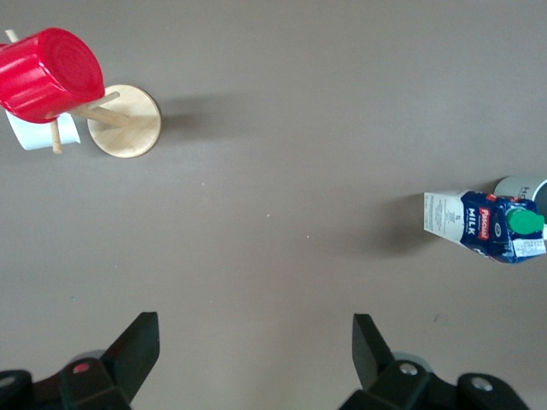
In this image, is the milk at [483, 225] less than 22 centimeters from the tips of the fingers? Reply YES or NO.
NO
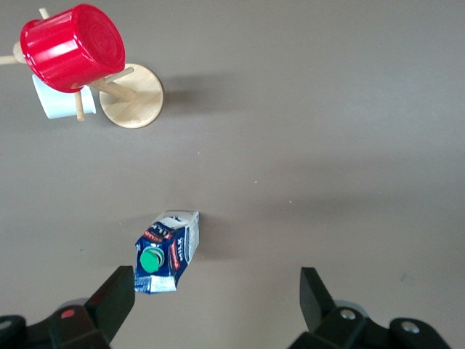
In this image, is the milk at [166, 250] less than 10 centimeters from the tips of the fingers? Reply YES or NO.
NO
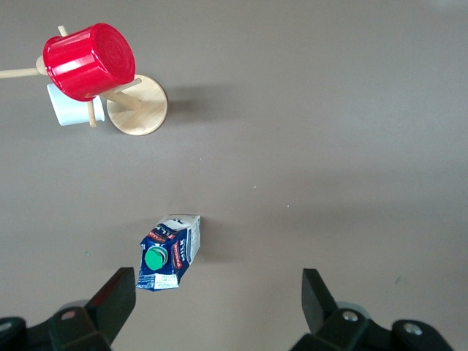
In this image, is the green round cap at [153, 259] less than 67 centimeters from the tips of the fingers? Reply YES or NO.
YES
